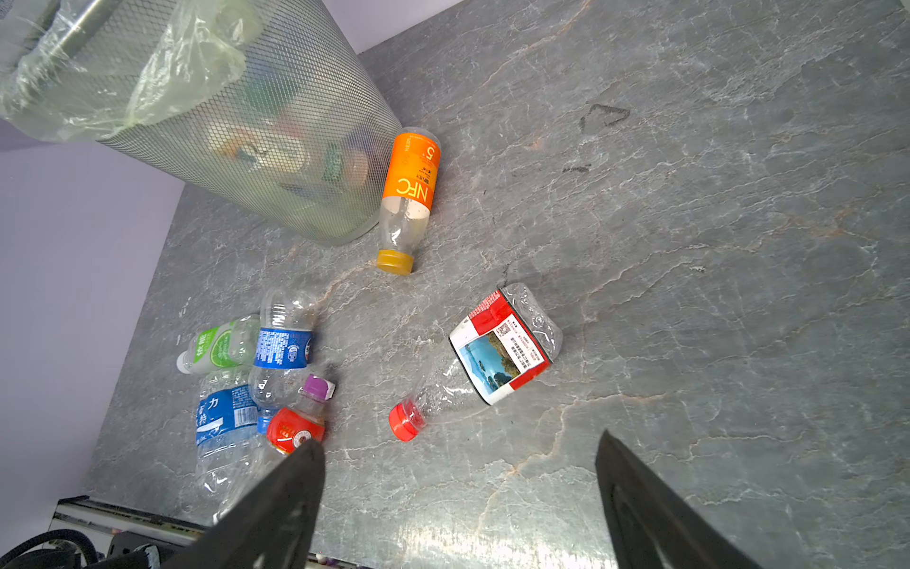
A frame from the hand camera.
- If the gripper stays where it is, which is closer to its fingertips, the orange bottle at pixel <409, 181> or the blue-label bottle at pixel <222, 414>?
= orange bottle
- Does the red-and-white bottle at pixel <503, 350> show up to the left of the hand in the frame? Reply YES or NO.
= NO
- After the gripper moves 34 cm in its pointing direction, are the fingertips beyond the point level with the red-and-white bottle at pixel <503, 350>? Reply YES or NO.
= YES
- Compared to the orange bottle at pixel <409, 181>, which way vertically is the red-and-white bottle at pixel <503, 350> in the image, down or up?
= down
